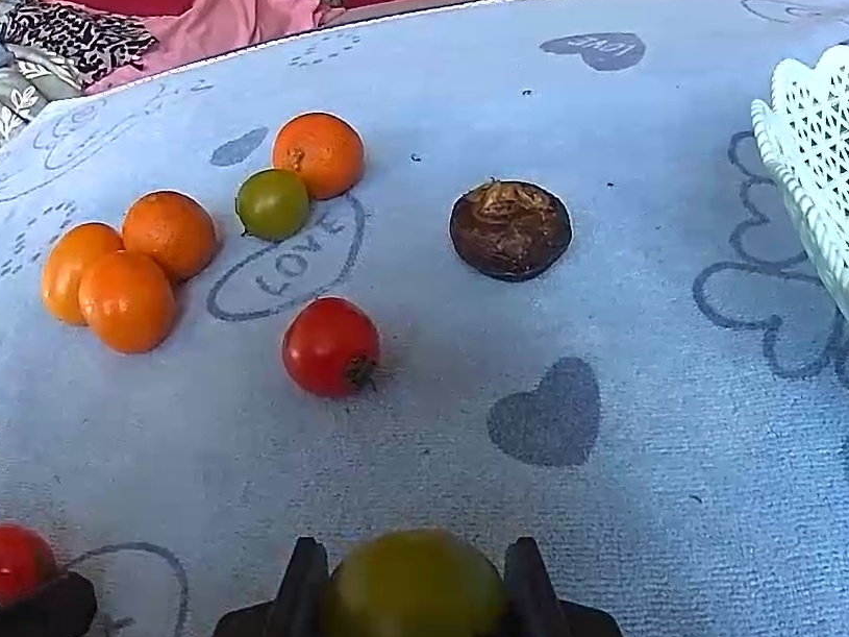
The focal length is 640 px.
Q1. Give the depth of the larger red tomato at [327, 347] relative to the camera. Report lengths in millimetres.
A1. Around 179 millimetres.

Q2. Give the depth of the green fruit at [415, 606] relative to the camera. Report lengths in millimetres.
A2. Around 99 millimetres.

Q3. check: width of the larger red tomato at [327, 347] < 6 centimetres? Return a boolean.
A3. true

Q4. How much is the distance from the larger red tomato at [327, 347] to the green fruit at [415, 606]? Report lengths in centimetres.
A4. About 9.6 centimetres, straight-line.

